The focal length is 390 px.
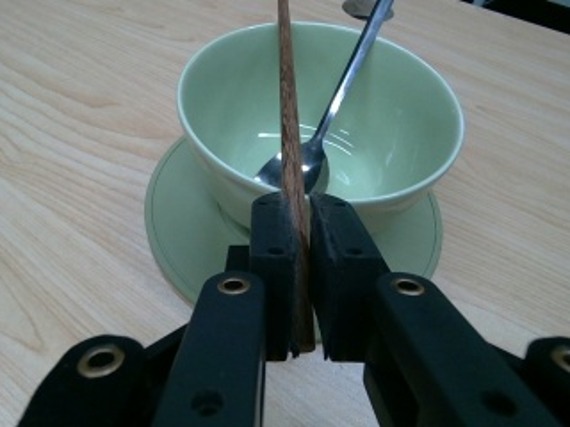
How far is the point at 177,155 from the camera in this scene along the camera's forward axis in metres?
0.23

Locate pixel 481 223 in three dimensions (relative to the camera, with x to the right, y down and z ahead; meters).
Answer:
(0.110, 0.006, 0.221)

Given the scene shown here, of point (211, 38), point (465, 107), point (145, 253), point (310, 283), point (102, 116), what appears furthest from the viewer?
point (211, 38)

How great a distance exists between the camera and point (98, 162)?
221 mm

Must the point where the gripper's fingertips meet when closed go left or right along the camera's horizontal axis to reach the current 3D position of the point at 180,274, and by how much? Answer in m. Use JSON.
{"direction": "left", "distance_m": 0.052}

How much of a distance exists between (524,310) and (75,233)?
0.22 m

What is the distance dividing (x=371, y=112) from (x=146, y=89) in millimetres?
157

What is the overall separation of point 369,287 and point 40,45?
0.33 m

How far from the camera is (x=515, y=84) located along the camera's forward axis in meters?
0.31

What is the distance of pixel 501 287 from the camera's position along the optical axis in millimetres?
196

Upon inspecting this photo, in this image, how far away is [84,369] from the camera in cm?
5.5

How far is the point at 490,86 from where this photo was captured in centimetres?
31.0

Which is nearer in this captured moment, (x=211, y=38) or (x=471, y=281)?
(x=471, y=281)

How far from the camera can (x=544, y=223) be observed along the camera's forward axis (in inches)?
8.91

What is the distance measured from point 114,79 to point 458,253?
9.91 inches

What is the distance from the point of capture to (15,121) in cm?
23.6

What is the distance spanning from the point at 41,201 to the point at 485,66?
343mm

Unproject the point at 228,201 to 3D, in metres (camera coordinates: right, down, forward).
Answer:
(-0.023, -0.005, 0.157)

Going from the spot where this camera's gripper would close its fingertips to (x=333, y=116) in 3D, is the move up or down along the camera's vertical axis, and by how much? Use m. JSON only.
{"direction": "up", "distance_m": 0.056}

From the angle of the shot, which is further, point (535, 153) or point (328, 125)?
point (535, 153)

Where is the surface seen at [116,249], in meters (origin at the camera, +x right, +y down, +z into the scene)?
(-0.083, 0.018, 0.187)

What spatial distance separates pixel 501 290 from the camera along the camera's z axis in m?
0.20

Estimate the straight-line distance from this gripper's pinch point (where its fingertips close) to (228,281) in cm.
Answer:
4.3

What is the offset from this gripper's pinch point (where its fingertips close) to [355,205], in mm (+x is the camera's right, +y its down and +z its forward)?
(20, -9, 15)

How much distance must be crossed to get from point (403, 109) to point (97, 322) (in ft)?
0.58

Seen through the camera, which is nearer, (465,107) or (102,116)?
(102,116)

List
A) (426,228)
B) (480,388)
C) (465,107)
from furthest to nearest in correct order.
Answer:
(465,107) > (426,228) > (480,388)
